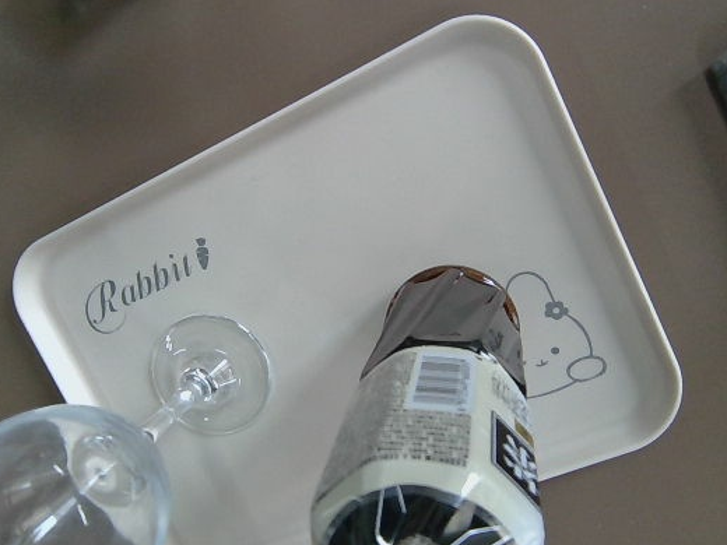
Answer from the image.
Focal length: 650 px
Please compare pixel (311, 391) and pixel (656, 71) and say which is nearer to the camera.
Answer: Pixel (656, 71).
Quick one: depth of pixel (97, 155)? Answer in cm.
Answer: 34.2 cm.
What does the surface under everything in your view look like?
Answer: A plain brown surface
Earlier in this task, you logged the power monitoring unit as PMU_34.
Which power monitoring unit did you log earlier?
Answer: PMU_34
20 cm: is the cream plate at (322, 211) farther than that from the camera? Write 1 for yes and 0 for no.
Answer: 1
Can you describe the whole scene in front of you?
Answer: A cream tray with rounded corners lies on a brown surface, printed with the word Rabbit and a simple cartoon face. A clear stemmed glass stands at the lower left, and a dark bottle with a pale label stands towards the right.
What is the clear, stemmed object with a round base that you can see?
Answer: A wine glass
